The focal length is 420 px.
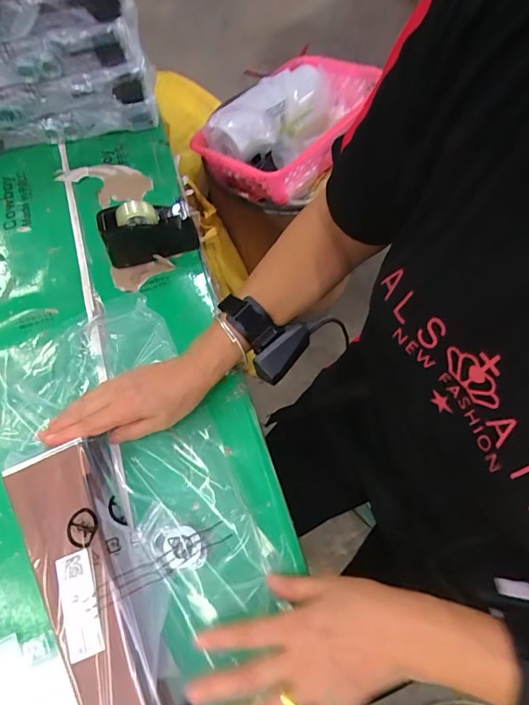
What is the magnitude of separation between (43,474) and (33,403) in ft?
0.308

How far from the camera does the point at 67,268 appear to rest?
1.847 feet

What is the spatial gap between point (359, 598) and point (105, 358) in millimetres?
356

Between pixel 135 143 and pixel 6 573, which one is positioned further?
pixel 135 143

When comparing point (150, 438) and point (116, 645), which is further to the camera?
point (150, 438)

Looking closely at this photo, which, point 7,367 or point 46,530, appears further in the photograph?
point 7,367

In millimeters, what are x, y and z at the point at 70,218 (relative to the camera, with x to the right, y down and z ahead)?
(-263, -182, 577)

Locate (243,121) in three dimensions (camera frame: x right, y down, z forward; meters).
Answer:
(-0.039, -0.427, 0.786)

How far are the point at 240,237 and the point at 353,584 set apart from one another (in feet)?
2.407

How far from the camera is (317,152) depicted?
73.5 centimetres

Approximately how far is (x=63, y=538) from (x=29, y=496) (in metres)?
0.052

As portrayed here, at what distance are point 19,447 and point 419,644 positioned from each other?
0.416 meters

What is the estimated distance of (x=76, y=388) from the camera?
486 millimetres

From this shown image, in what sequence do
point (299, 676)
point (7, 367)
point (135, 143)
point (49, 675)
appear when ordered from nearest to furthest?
1. point (299, 676)
2. point (49, 675)
3. point (7, 367)
4. point (135, 143)

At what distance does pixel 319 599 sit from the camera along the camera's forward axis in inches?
13.85

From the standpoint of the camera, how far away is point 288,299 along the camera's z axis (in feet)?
1.469

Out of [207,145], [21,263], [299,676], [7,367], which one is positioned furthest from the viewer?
[207,145]

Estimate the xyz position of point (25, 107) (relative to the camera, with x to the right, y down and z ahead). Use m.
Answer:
(-0.320, -0.329, 0.570)

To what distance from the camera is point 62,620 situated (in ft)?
1.158

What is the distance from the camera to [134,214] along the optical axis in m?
0.495

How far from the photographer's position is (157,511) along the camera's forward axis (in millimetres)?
426

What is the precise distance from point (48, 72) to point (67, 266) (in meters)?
0.244

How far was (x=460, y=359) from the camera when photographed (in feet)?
0.880
